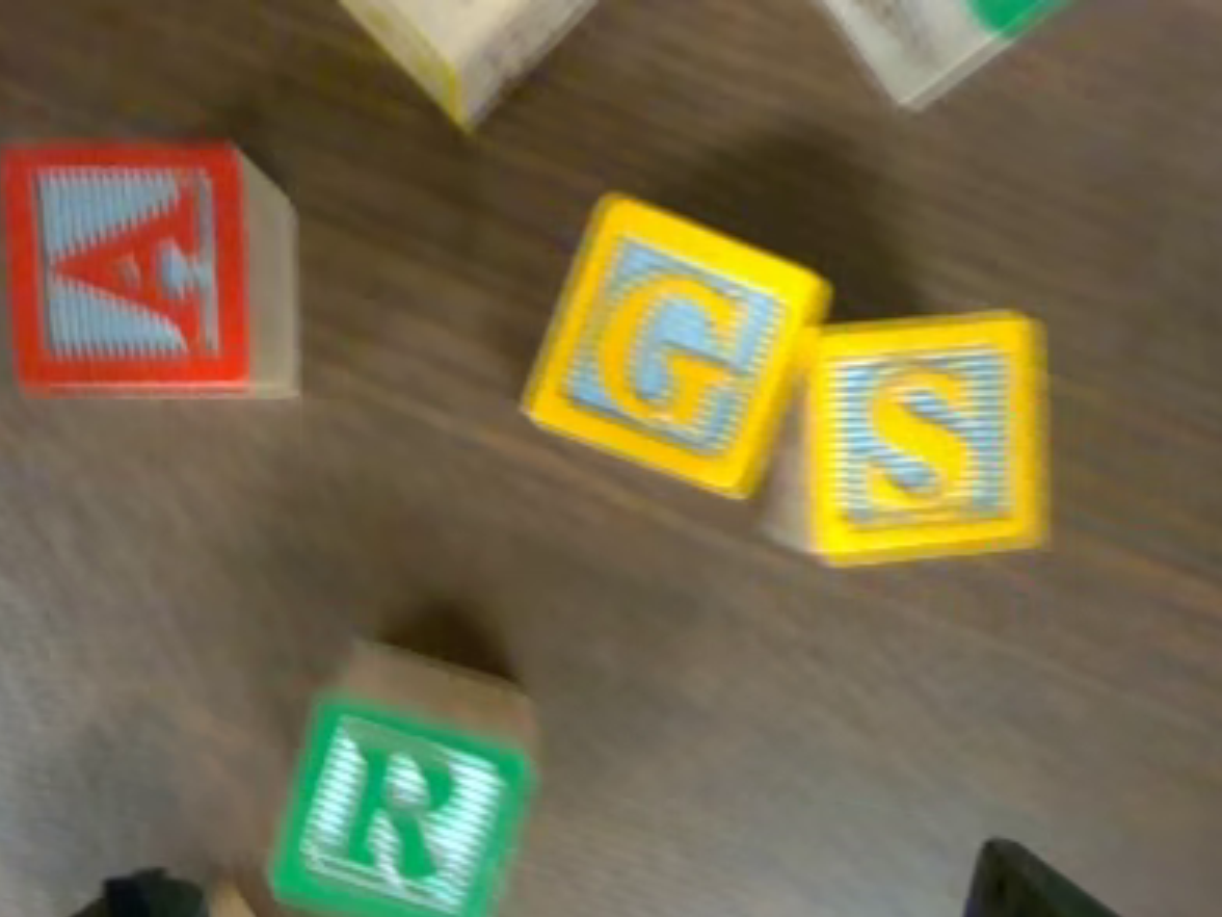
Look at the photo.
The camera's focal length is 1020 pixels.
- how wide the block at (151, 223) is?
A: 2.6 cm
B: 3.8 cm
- B
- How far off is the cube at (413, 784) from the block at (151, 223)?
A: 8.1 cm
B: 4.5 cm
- A
